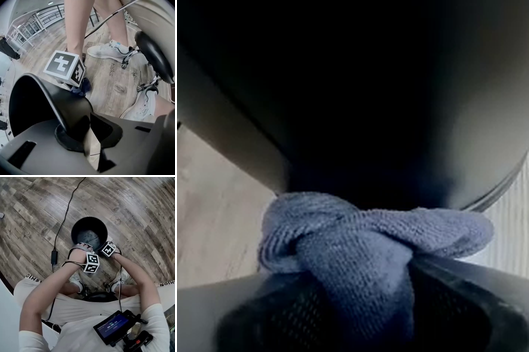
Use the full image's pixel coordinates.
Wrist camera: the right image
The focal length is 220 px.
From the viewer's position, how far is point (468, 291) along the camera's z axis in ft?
0.206

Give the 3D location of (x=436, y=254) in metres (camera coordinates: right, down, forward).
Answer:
(0.035, 0.034, 0.090)

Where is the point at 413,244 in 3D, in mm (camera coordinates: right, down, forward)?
(24, 28, 87)

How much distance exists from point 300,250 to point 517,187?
12.2 cm

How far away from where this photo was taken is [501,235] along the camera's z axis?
4.19 inches

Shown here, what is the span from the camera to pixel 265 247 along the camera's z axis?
3.35 inches

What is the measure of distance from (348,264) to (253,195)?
4.73 inches

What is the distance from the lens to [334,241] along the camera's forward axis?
7.9 cm

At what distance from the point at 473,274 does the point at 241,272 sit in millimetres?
143

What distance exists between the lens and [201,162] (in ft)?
0.670

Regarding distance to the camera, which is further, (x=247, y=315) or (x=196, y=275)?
(x=196, y=275)

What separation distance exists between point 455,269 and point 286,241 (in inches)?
2.51

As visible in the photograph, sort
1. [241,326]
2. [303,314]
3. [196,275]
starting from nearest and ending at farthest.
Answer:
[241,326] → [303,314] → [196,275]

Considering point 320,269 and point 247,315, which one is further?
point 320,269

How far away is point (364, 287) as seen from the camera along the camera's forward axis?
7.6cm

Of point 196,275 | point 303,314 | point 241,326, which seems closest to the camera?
point 241,326

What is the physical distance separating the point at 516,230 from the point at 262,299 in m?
0.124

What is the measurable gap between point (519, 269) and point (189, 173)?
27.5 cm

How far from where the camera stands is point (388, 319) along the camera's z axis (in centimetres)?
8.0

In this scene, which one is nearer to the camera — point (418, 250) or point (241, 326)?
point (241, 326)

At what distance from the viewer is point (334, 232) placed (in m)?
0.079

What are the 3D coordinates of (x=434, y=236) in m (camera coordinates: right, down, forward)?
(0.033, 0.026, 0.088)

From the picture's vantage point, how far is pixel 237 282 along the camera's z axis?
76mm
